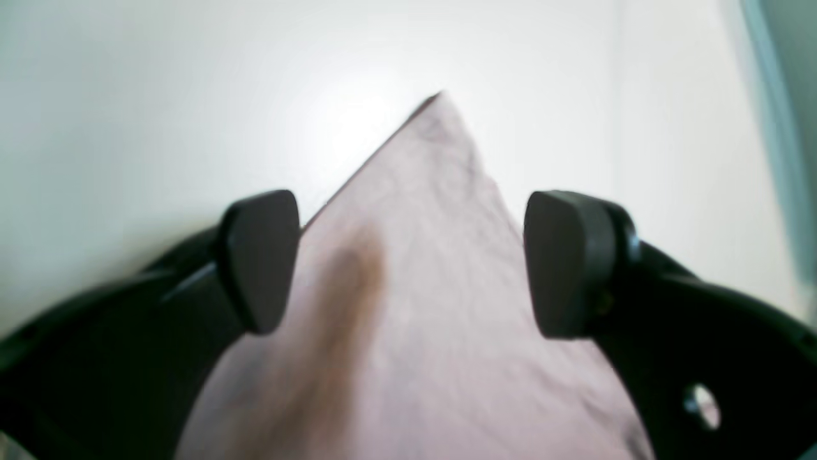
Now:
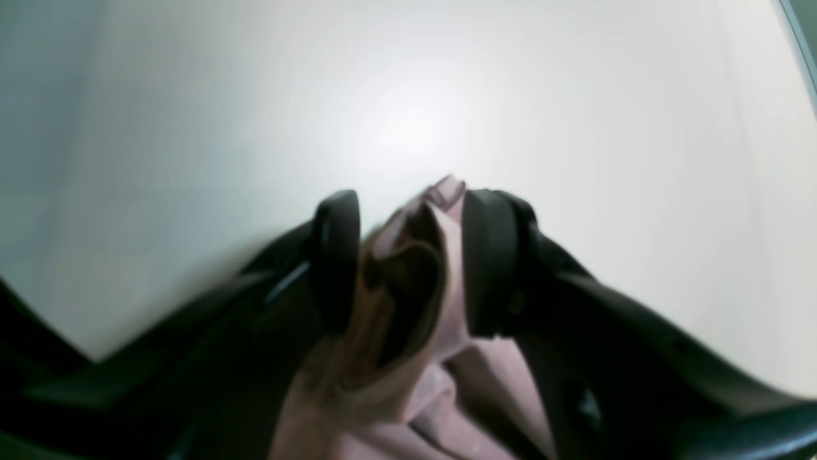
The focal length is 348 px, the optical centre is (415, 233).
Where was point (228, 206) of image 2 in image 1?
out of view
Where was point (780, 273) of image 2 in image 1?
hidden
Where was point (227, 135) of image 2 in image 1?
out of view
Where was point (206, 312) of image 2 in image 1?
on the gripper
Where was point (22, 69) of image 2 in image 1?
out of view
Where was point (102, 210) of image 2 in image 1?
out of view
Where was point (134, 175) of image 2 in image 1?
out of view
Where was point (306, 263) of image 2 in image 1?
on the gripper
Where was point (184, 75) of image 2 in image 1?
out of view
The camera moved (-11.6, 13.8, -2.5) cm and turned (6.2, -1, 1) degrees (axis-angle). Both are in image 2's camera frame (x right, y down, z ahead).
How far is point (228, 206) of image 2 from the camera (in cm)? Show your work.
Match in image 1: out of view, so can't triangulate
Depth ≈ 13.0 cm
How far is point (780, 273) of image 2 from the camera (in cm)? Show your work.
Match in image 1: hidden, so can't triangulate
Depth ≈ 32.5 cm
